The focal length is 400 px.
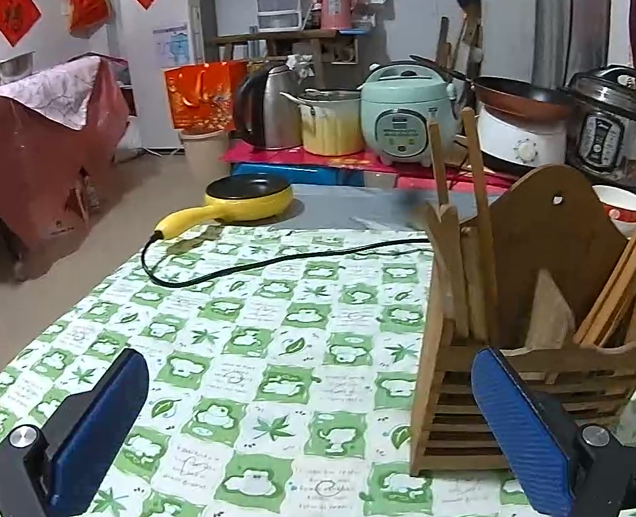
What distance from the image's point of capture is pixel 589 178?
0.750 m

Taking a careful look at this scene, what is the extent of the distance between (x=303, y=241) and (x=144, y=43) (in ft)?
7.306

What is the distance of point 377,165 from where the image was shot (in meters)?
0.890

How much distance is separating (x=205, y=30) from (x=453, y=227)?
2482mm

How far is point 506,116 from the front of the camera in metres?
0.748

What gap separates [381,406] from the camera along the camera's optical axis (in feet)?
0.988

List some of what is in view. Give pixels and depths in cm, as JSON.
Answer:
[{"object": "yellow pan", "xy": [250, 192], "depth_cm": 66.5}, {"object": "wooden utensil holder", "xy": [538, 370], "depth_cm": 18.7}, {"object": "green-and-white checked tablecloth", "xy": [277, 414], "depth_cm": 29.4}]

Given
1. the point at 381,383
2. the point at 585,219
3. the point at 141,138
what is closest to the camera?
the point at 585,219

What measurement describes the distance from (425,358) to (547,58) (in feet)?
7.387

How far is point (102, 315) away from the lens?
0.404m

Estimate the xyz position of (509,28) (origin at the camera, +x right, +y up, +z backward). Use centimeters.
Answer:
(104.3, 122.5, -173.8)

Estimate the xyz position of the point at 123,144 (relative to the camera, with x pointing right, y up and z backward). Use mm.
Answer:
(-1318, 764, -2435)

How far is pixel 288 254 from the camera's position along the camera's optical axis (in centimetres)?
53.4

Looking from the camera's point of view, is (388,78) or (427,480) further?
(388,78)

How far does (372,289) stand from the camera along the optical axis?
45.2 centimetres

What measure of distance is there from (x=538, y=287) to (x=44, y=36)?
115.79 inches

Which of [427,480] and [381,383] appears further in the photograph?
[381,383]

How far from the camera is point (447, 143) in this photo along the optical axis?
0.834 meters
